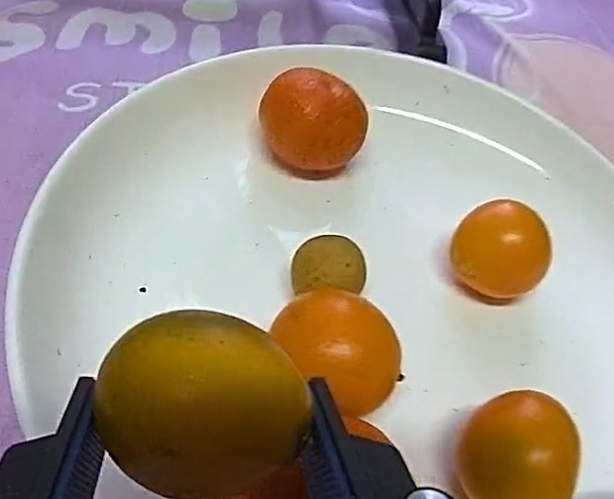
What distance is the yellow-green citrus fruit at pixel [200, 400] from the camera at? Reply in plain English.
About 94 mm.
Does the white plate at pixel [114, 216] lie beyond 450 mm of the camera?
No
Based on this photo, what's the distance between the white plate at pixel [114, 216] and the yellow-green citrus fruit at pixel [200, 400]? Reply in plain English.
The distance is about 119 mm.
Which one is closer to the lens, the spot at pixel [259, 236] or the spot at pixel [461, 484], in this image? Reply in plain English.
It's the spot at pixel [461, 484].
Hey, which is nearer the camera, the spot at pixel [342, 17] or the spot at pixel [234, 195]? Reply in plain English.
It's the spot at pixel [234, 195].
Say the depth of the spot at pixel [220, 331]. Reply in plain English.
Depth: 102 mm.
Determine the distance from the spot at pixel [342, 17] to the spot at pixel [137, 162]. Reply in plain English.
Best guess: 182 mm.
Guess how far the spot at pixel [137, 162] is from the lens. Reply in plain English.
206 mm, roughly.
